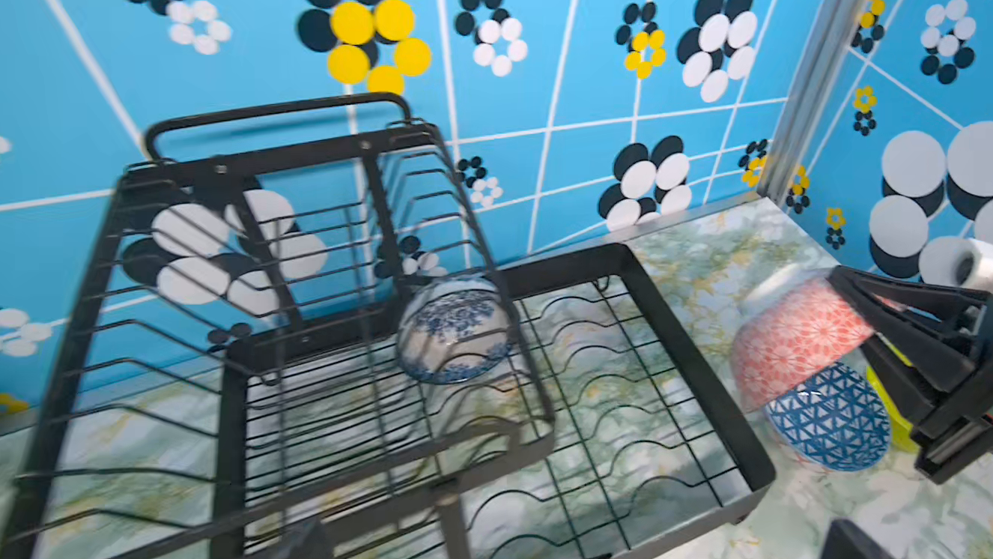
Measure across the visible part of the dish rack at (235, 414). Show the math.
Real span ~ 43.3 cm
Opposite edges: (61, 343), (712, 527)
Span in pixels = sqrt((712 - 61)**2 + (527 - 343)**2) = 677 px
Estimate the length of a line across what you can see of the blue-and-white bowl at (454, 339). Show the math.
Real span ~ 9.4 cm
Opposite edges: (396, 341), (507, 321)
Span in pixels = sqrt((507 - 396)**2 + (341 - 321)**2) = 113 px
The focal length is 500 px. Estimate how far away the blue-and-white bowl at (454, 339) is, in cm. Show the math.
Depth = focal length * real span / span in pixels = 500 * 9.4 / 113 = 41.6 cm
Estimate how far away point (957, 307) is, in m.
0.256
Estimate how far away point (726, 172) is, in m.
0.772
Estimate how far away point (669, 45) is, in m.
0.591
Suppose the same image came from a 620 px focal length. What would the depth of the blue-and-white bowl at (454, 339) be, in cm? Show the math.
Depth = focal length * real span / span in pixels = 620 * 9.4 / 113 = 51.6 cm
